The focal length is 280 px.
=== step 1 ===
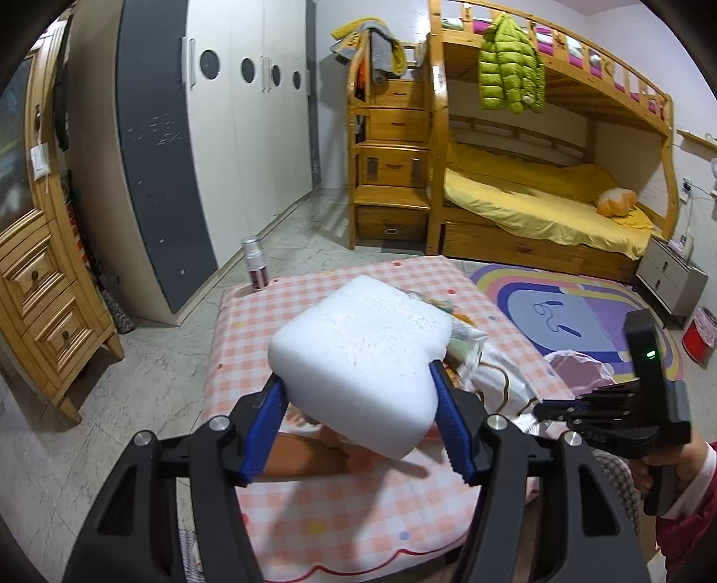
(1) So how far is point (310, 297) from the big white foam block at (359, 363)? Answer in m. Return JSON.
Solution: {"answer_m": 0.374}
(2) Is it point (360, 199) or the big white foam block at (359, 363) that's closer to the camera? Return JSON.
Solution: {"answer": "big white foam block at (359, 363)"}
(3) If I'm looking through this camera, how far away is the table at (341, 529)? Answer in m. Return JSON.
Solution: {"answer_m": 0.182}
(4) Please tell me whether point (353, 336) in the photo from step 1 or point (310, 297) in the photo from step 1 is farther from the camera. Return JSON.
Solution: {"answer": "point (310, 297) in the photo from step 1"}
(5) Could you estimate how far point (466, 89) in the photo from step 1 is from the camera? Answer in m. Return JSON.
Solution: {"answer_m": 1.889}
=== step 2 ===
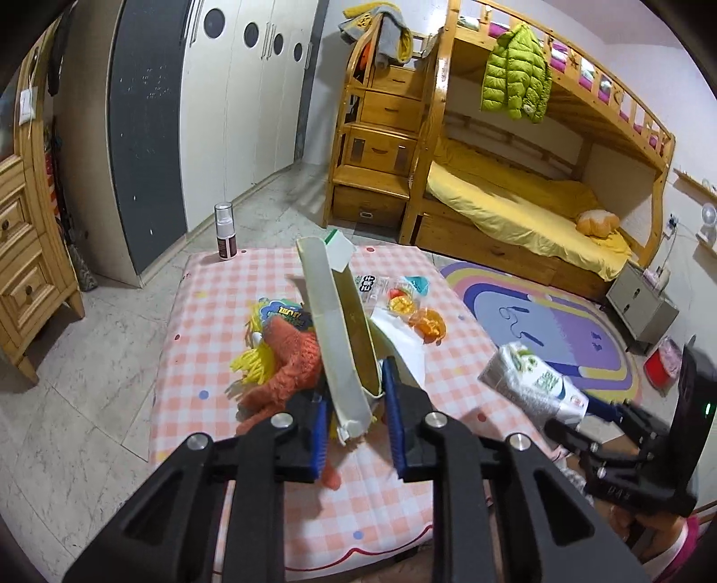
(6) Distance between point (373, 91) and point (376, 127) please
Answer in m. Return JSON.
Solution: {"answer_m": 0.399}
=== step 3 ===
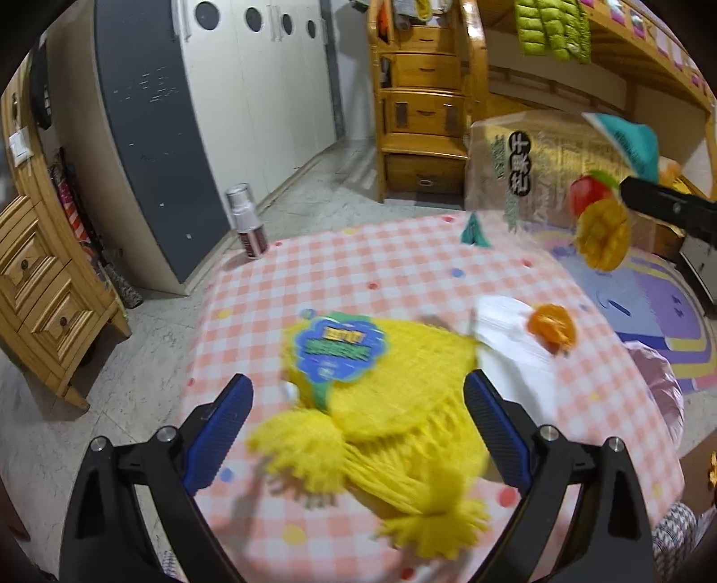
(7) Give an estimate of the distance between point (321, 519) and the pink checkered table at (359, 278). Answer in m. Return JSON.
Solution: {"answer_m": 0.230}
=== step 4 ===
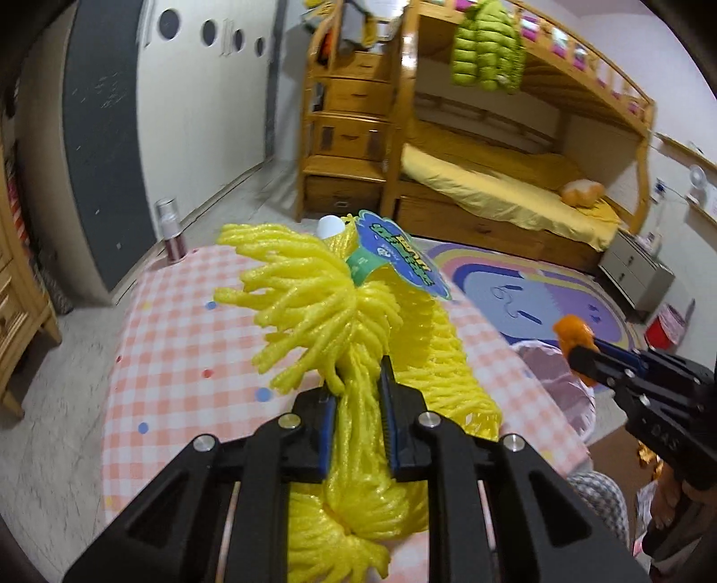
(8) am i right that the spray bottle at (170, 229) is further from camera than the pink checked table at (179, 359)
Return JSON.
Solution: {"answer": true}
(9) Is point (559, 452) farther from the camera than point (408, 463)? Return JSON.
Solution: {"answer": true}
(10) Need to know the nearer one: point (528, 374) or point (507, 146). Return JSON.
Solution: {"answer": "point (528, 374)"}
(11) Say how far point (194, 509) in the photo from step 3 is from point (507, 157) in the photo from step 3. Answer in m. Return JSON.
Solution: {"answer_m": 0.217}
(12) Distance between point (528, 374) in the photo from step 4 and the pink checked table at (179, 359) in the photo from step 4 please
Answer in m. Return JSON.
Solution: {"answer_m": 0.382}
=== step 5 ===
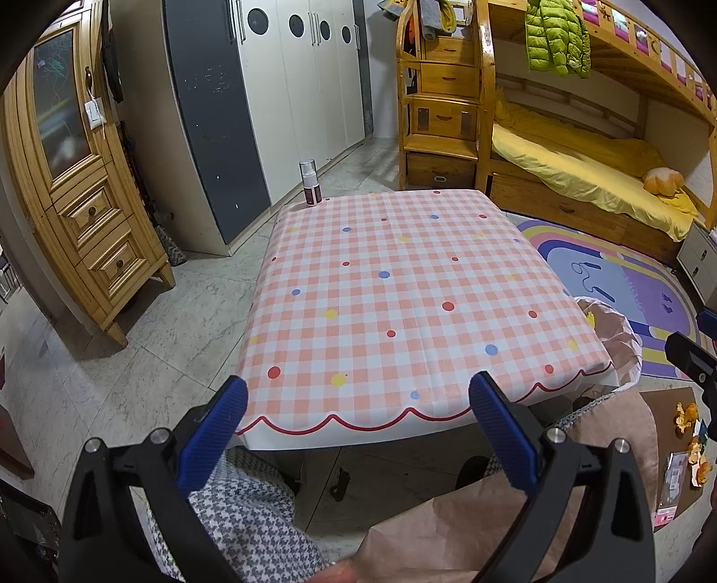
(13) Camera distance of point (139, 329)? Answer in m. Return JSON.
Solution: {"answer_m": 0.923}
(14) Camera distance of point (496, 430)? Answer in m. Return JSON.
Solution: {"answer_m": 0.081}
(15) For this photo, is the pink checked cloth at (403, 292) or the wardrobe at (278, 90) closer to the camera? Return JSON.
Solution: {"answer": "pink checked cloth"}
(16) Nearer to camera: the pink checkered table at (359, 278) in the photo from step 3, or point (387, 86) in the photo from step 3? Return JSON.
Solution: {"answer": "pink checkered table at (359, 278) in the photo from step 3"}
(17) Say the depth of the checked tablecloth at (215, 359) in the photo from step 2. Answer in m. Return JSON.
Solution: {"answer_m": 0.289}
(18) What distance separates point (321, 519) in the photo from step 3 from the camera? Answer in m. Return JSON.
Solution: {"answer_m": 0.137}
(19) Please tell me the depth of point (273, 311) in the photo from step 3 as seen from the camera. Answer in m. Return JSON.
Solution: {"answer_m": 0.271}
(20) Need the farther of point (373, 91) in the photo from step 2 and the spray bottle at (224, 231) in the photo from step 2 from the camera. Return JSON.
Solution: {"answer": "point (373, 91) in the photo from step 2"}
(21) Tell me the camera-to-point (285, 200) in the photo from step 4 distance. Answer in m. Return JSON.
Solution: {"answer_m": 1.609}
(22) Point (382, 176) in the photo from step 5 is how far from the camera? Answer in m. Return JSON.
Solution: {"answer_m": 1.723}
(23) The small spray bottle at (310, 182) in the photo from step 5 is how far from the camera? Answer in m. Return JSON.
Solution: {"answer_m": 0.514}
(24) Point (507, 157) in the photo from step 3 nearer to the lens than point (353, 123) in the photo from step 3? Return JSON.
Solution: {"answer": true}
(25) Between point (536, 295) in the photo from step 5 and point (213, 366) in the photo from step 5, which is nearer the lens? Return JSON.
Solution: {"answer": "point (536, 295) in the photo from step 5"}
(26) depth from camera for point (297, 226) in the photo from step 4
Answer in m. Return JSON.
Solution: {"answer_m": 1.368}
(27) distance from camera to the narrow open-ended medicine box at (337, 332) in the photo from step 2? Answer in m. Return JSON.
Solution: {"answer_m": 0.097}
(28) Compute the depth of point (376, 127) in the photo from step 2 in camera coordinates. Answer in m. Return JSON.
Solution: {"answer_m": 1.469}
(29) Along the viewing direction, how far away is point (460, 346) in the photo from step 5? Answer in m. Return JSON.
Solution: {"answer_m": 0.286}
